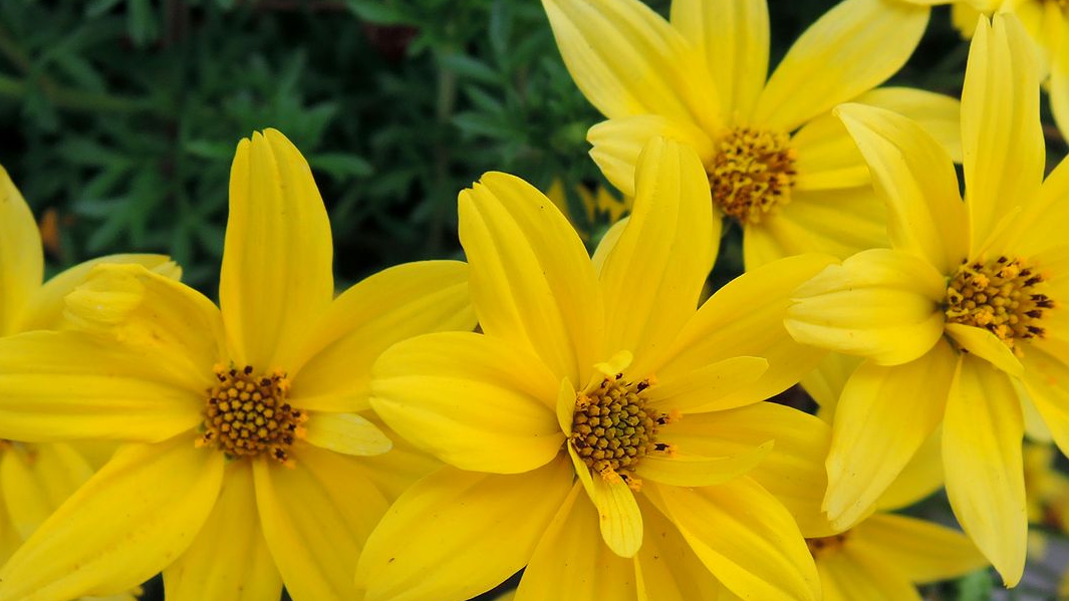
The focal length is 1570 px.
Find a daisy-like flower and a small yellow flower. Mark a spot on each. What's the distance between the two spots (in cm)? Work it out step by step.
Daisy-like flower: pixel (602, 446), depth ≈ 12.5 cm
Small yellow flower: pixel (1002, 306), depth ≈ 13.4 cm
Difference across the image ≈ 3.6 cm
Depth difference = 13.4 − 12.5 = 0.9 cm
Distance = √(difference across the image² + depth difference²) = √(3.6² + 0.9²) = 3.7 cm
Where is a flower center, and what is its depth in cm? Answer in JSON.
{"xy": [250, 414], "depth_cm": 12.9}
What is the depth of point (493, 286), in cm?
11.8
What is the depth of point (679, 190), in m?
0.122
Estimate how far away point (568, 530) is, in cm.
12.6
